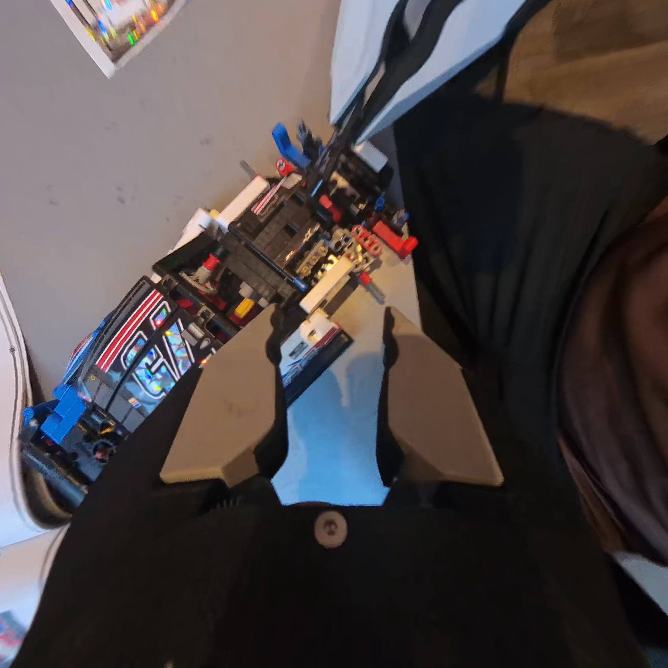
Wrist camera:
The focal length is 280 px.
Give me the range from the camera to pixel (41, 466). Roughly 18.2 centimeters.
How far away from the viewer does pixel (147, 378) sit? Roughly 14.9 centimeters.
From pixel (636, 376), how far is pixel (305, 236)? Roughly 25.4 centimeters.
Depth-wise, pixel (55, 415) or pixel (218, 458): which comes first? Pixel (218, 458).
Is pixel (181, 300) further back in the scene than pixel (636, 376)? No.
